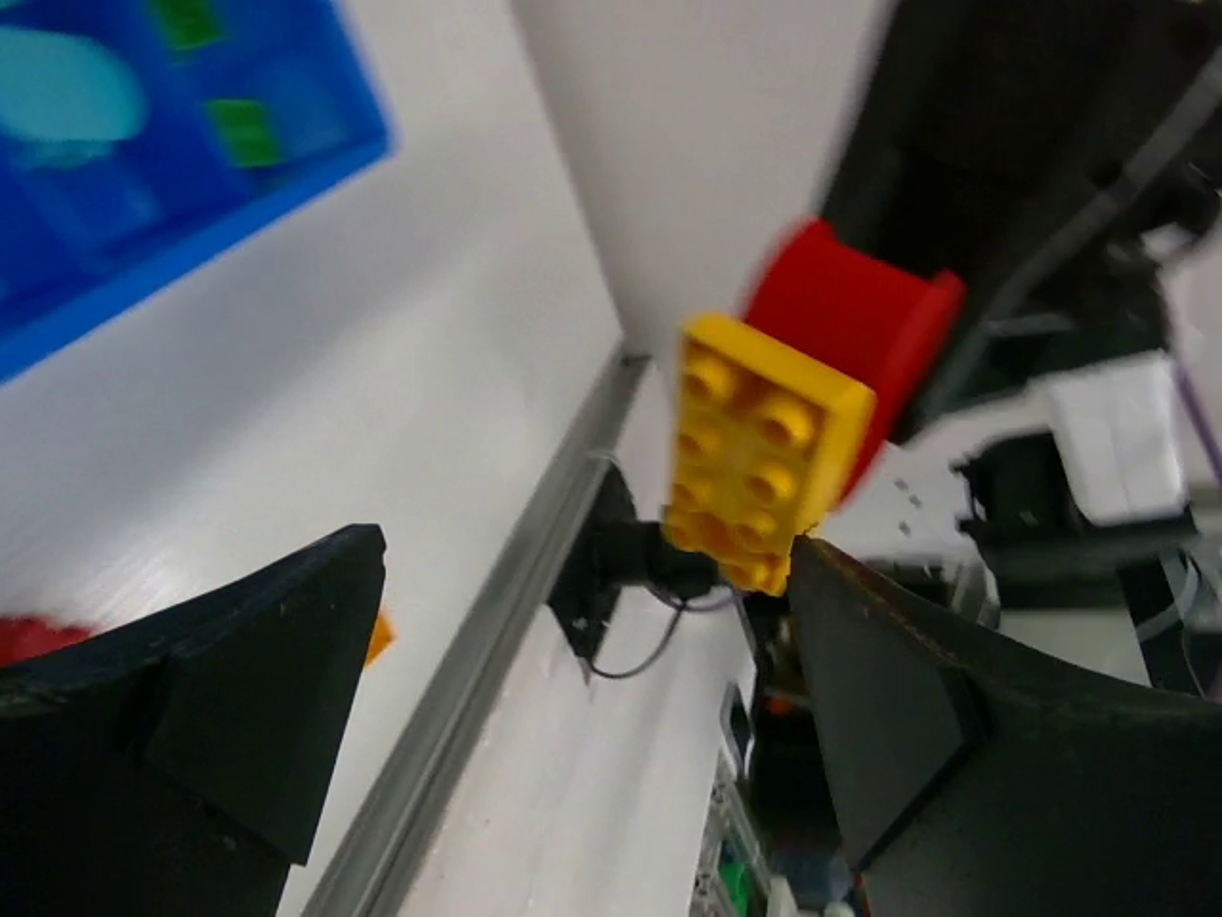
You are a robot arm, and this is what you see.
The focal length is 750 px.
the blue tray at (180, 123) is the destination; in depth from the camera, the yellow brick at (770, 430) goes farther
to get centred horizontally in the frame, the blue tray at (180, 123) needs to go right.
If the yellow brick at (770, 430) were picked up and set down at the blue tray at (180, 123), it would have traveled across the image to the left.
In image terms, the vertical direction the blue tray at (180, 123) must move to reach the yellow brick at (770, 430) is down.
